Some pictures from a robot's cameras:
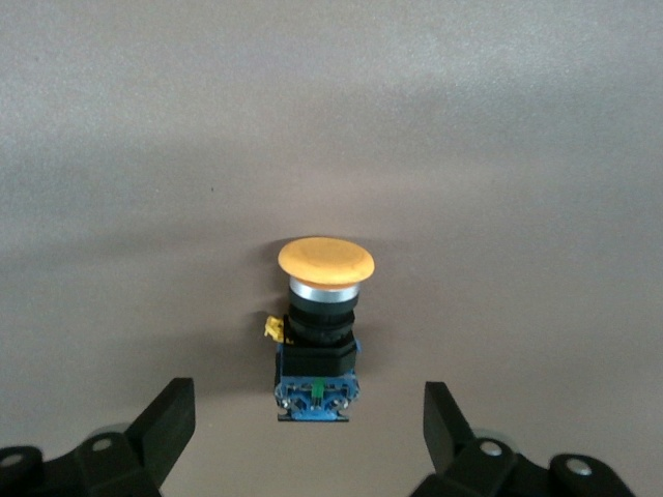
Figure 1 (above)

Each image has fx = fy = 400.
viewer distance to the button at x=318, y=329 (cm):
16.3
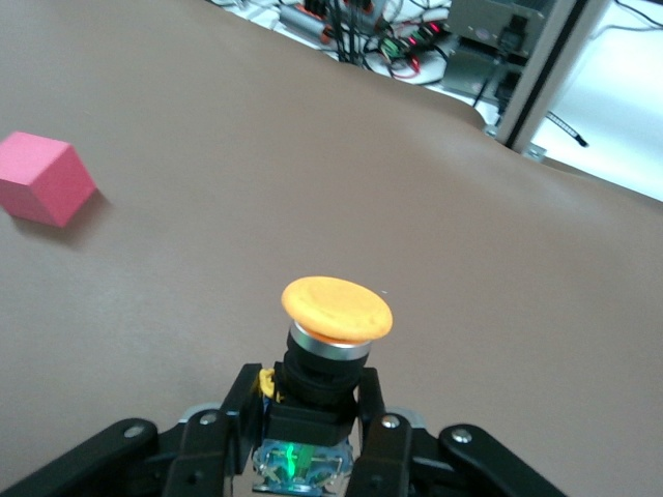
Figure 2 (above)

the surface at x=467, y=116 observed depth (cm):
51.2
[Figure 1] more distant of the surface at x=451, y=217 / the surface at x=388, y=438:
surface at x=388, y=438
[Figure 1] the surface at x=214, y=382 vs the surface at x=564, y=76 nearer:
surface at x=564, y=76
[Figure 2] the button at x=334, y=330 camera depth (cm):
12.0
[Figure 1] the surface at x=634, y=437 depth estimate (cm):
24.1
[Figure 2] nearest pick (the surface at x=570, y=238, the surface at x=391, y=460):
surface at x=391, y=460
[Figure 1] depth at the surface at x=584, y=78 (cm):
16.9
